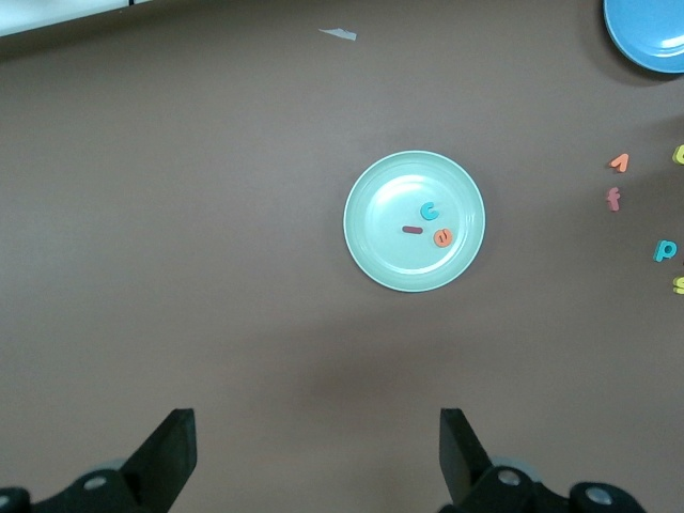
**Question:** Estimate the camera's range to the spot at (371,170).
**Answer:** 22.6 inches

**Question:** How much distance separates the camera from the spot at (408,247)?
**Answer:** 23.5 inches

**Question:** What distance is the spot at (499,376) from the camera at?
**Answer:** 24.4 inches

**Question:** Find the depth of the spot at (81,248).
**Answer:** 24.3 inches

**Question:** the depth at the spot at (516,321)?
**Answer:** 24.1 inches

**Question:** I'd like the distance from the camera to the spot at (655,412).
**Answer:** 24.4 inches

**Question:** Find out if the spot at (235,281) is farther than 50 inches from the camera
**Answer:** no

